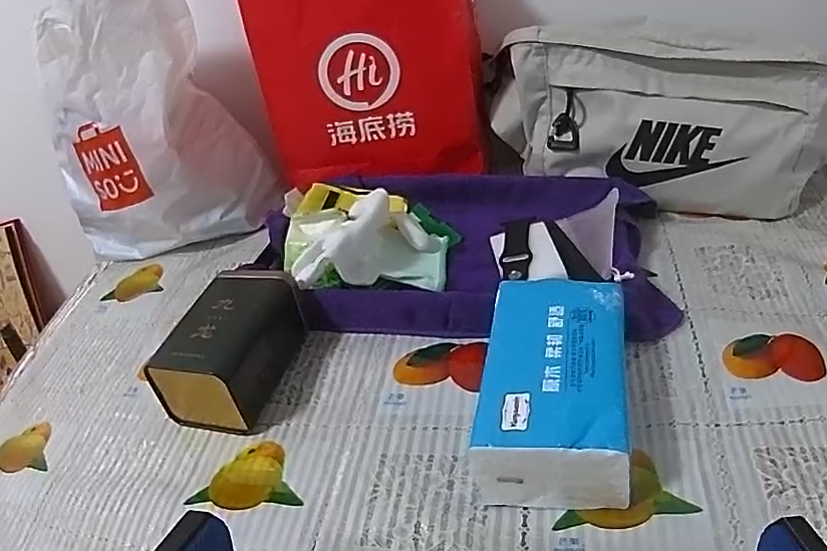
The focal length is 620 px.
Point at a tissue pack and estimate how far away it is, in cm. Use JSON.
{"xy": [552, 398], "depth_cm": 34.5}
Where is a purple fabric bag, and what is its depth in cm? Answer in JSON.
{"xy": [474, 203], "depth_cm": 62.9}
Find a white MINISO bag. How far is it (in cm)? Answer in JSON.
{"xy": [157, 163], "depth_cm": 54.3}
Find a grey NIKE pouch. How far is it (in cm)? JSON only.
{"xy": [720, 126], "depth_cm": 54.6}
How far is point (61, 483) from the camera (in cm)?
39.2
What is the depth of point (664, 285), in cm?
51.2
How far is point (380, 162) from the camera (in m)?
0.644
